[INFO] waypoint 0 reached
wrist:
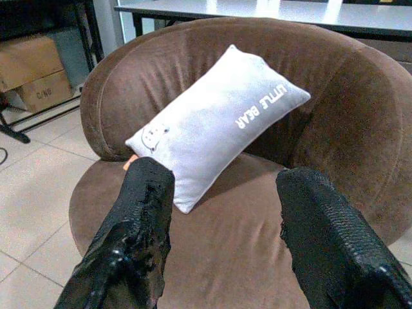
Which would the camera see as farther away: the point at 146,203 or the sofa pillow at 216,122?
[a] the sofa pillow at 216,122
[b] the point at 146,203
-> [a]
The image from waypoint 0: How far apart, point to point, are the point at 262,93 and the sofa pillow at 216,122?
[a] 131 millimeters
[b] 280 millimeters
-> [a]
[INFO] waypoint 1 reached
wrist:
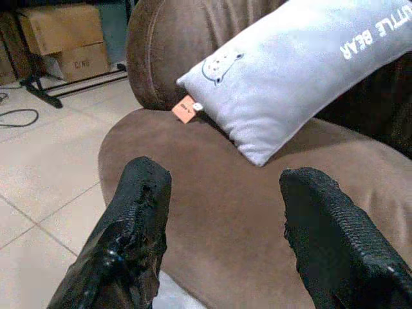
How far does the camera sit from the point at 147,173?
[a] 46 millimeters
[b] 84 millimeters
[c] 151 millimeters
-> [b]
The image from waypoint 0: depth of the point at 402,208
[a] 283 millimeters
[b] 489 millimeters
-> [b]
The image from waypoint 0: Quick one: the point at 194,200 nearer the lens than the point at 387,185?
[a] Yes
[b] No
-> [b]
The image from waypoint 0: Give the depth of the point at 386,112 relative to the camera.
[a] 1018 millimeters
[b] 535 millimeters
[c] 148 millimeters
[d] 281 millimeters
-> [b]
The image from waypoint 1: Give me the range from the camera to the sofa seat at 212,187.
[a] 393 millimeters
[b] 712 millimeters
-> [a]
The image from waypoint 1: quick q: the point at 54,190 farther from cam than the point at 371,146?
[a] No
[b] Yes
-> [b]
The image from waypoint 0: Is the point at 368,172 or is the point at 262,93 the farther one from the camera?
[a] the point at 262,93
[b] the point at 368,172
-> [a]
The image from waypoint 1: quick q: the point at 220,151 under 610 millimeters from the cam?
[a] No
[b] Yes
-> [b]
